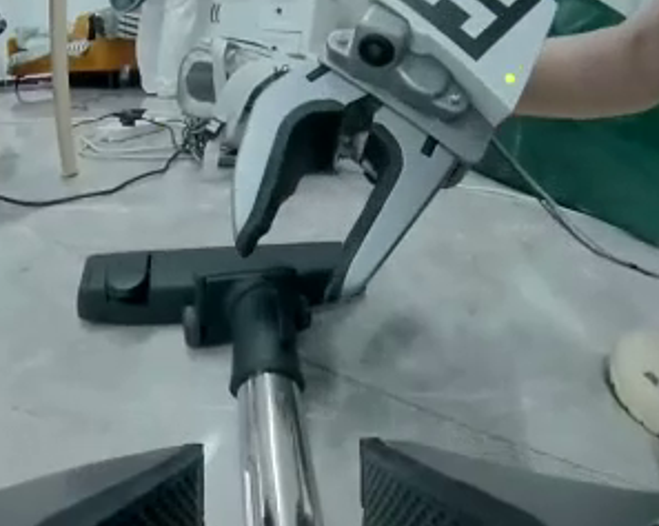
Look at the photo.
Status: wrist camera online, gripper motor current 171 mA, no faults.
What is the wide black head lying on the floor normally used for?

Cleaning floors

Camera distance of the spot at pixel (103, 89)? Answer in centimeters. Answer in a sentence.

Measured from the camera, the spot at pixel (103, 89) is 192.5 cm away.

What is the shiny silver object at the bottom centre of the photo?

It is the metal tube of a vacuum cleaner.

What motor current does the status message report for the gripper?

171 mA

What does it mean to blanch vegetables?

Boil briefly, then chill in ice water

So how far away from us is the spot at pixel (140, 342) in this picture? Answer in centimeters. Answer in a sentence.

From the lens, the spot at pixel (140, 342) is about 22.2 cm away.

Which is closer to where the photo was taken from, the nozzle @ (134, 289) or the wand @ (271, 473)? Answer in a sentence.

Of the nozzle @ (134, 289) and the wand @ (271, 473), nearest the camera position is the wand.

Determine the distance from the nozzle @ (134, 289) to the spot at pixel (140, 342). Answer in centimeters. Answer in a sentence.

The real-world distance between the nozzle @ (134, 289) and the spot at pixel (140, 342) is approximately 4.2 cm.

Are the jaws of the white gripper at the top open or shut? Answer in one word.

Open

